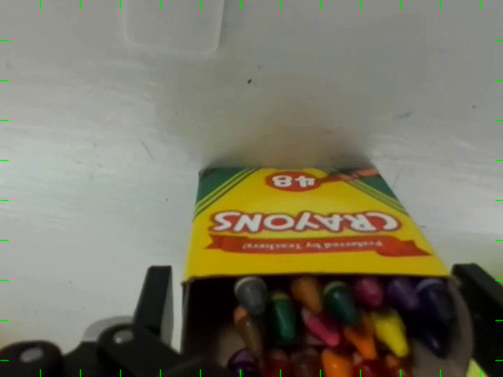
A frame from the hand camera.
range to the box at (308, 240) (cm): 16
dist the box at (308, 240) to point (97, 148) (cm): 10
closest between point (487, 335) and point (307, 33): point (487, 335)
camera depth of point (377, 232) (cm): 16
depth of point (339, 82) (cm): 20
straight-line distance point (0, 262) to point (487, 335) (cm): 20
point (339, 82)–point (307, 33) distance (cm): 2
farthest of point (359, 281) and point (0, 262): point (0, 262)
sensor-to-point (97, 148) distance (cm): 21
